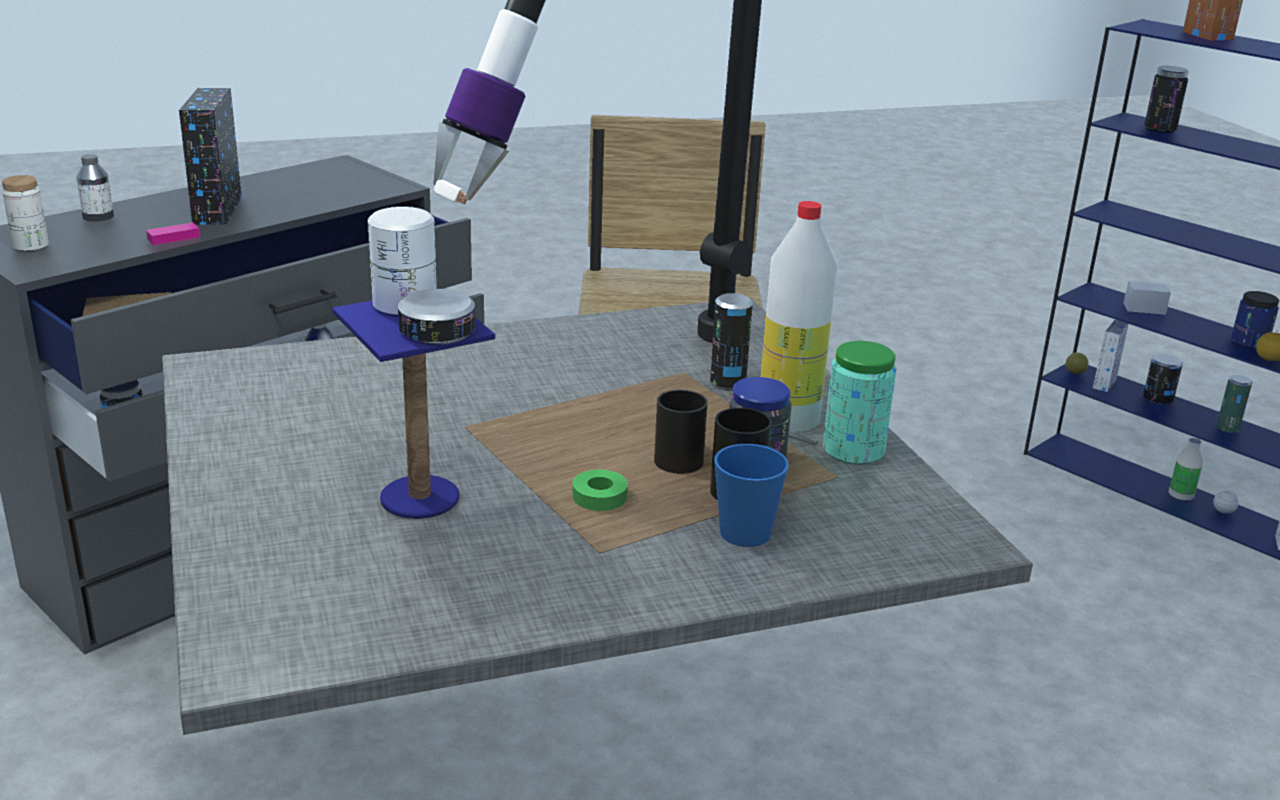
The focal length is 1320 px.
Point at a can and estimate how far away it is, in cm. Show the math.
Pixel: (400, 255)
Endpoints: (400, 207), (405, 296)
Span in the image = √((405 - 400)² + (296 - 207)²) = 89 px
Actual span ≈ 10.3 cm
Depth = focal length × actual span / span in the image = 1320 × 10.3 / 89 = 152.8 cm
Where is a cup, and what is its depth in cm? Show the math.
Pixel: (746, 496)
Endpoints: (751, 444), (751, 546)
Span in the image = 546 - 444 = 102 px
Actual span ≈ 12.2 cm
Depth = focal length × actual span / span in the image = 1320 × 12.2 / 102 = 157.9 cm
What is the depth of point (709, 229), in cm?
329.1
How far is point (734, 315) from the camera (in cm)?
186.8
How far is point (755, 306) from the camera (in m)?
2.21
